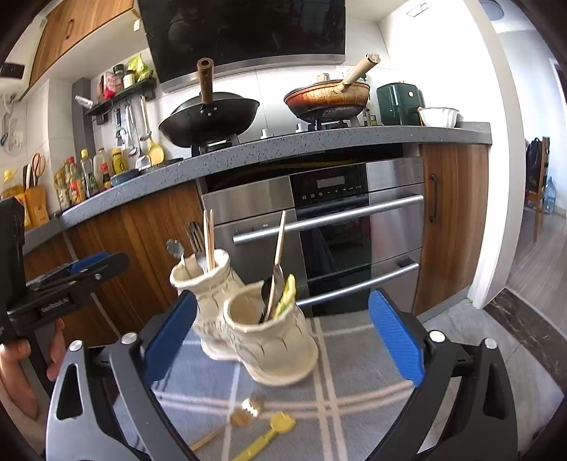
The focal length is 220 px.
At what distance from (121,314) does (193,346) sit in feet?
1.38

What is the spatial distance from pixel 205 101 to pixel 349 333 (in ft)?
1.95

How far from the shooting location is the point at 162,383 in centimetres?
24.1

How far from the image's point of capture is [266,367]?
208 mm

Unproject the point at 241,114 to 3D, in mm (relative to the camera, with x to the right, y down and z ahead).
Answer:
(-121, -364, 595)

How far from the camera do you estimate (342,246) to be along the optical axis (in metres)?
0.55

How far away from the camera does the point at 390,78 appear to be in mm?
895

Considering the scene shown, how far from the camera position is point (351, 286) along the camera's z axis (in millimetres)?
550

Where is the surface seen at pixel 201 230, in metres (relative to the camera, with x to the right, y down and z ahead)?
(-0.182, -0.004, 0.479)

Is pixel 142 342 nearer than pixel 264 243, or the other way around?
pixel 142 342

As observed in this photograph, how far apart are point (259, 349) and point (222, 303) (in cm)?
7.1

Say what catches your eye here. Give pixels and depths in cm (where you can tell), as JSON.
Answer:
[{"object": "gold fork", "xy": [245, 413], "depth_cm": 19.7}, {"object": "yellow spatula", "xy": [269, 434]}]

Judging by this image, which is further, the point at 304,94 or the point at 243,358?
the point at 304,94

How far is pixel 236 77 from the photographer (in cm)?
83.0

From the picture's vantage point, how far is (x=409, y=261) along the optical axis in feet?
1.97

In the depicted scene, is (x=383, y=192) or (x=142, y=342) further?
(x=383, y=192)

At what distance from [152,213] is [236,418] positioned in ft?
1.47

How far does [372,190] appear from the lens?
1.660 ft
